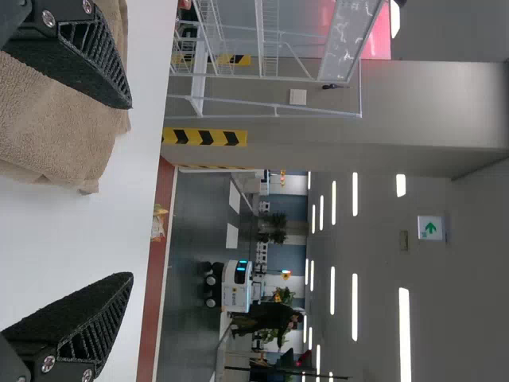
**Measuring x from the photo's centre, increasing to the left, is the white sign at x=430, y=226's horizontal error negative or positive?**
negative

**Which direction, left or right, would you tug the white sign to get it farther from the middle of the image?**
right

